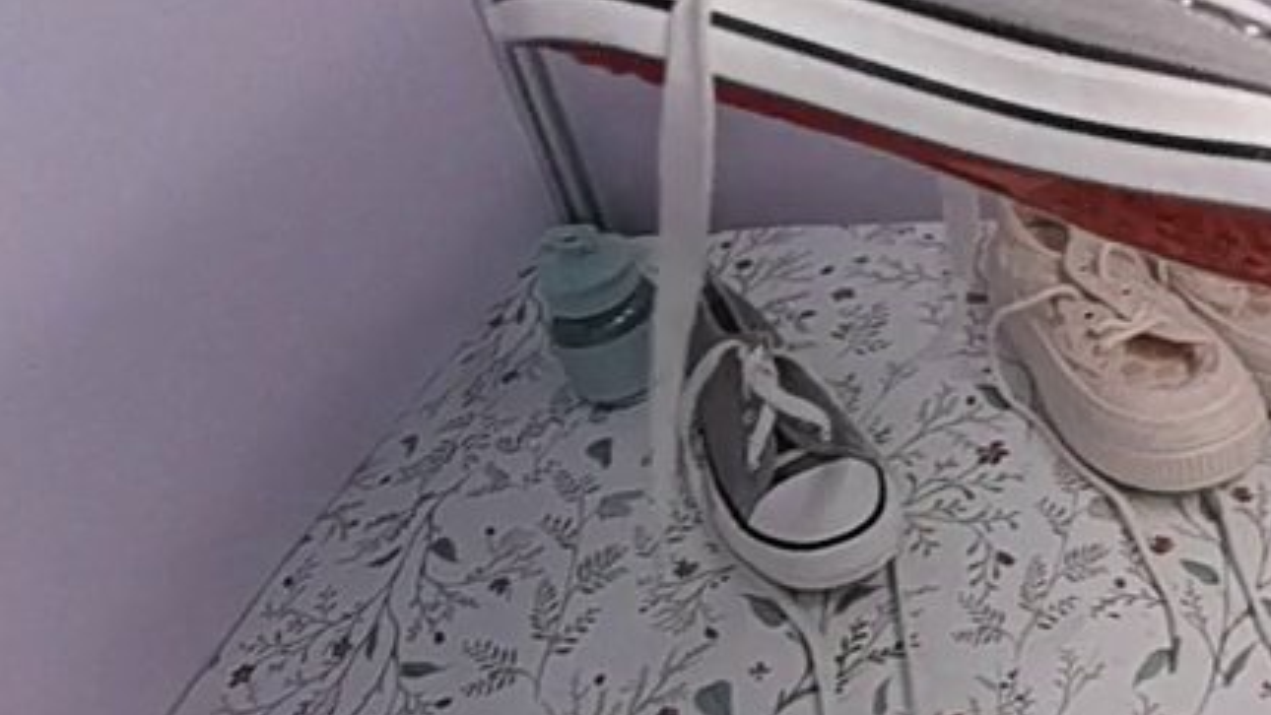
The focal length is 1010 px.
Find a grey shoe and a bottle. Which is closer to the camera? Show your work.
Grey shoe: pixel (976, 36), depth ≈ 18.3 cm
Bottle: pixel (595, 293), depth ≈ 63.0 cm
Depths: 18.3 < 63.0
Closer to the camera: grey shoe
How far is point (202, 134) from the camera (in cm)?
57.1
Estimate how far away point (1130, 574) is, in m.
0.457
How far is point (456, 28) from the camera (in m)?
0.784
